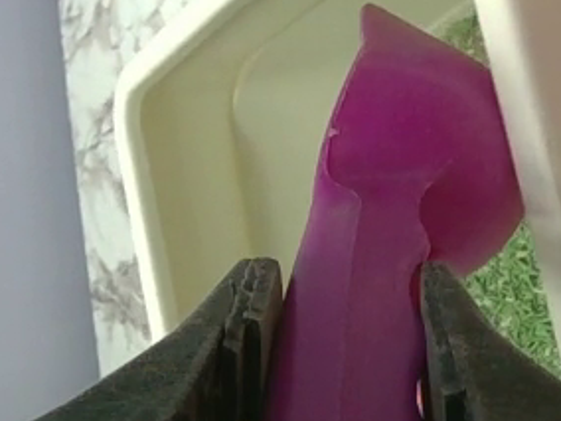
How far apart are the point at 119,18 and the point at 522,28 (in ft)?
1.999

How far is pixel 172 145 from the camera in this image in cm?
38.6

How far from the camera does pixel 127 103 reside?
368mm

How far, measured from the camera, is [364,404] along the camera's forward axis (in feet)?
0.367

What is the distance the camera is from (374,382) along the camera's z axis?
115 millimetres

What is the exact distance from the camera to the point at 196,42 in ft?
1.071

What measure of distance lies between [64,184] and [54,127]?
2.40 inches

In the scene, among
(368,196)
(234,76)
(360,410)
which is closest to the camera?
(360,410)

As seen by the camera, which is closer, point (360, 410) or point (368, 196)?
point (360, 410)

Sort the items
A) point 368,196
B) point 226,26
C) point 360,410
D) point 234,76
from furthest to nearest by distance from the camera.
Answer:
1. point 234,76
2. point 226,26
3. point 368,196
4. point 360,410

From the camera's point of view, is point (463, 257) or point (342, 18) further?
point (342, 18)

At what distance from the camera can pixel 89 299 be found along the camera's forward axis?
0.945m

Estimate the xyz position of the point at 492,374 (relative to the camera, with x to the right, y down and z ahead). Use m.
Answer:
(0.023, 0.018, 0.091)

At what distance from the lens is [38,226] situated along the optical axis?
3.017 ft

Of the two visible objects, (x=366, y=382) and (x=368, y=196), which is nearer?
(x=366, y=382)

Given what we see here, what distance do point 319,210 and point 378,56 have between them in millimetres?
45

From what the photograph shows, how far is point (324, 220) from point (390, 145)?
0.028 meters

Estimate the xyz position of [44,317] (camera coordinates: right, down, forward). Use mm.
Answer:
(-240, 109, 923)

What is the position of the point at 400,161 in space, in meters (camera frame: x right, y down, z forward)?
(0.024, -0.010, 0.168)

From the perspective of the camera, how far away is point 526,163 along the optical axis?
0.577ft

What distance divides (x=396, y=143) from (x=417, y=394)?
6.6 cm

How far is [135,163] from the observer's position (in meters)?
0.373

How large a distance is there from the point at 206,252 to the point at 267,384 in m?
0.274
